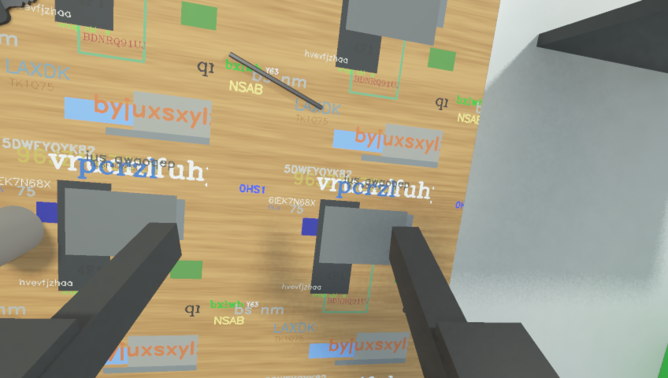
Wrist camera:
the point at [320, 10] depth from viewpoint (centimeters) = 26
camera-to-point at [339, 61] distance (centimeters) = 27
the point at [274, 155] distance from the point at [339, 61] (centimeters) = 9
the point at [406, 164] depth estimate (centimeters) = 29
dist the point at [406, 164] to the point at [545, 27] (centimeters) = 126
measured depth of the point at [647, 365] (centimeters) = 162
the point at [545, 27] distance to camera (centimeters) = 120
